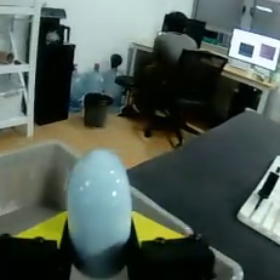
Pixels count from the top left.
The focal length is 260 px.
Of the earbud case at x=101, y=195 and pixel x=163, y=44, is the latter farther from the camera? Answer yes or no.
=> Yes
Of pixel x=246, y=33 and pixel x=183, y=43, is the latter farther from the camera? Answer yes or no.
=> No
Of pixel x=148, y=132 and pixel x=58, y=45, is the latter farther from the camera? Answer yes or no.
=> No
Of pixel x=229, y=51 and pixel x=76, y=131, is the latter farther from the camera? Answer yes or no.
=> No
Pixel x=148, y=132 is how far from the earbud case at x=101, y=195?
=> About 217 cm apart.
Length of the straight line joining pixel x=183, y=43 and pixel x=246, y=33?
=> Straight line: 94 cm.
Find the real distance, not the image one, between pixel x=229, y=51 and pixel x=163, y=44.
=> ~96 cm
